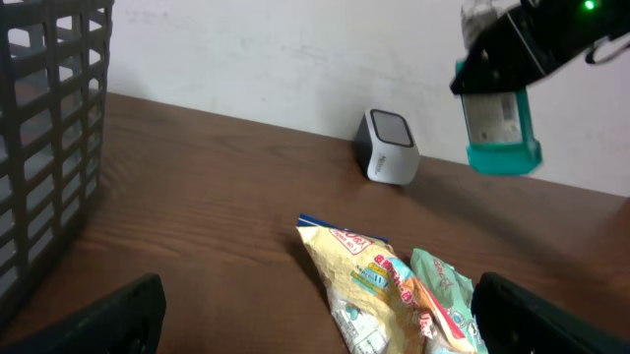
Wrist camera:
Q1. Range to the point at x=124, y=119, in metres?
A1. It's 0.472 m away.

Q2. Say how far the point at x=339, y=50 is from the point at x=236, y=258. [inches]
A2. Roughly 15.9 in in a straight line.

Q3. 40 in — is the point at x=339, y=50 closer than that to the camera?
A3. yes

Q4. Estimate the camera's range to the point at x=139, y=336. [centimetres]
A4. 8.4 cm from the camera.

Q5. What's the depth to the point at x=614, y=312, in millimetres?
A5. Maybe 414 mm.

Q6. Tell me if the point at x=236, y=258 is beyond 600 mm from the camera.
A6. no

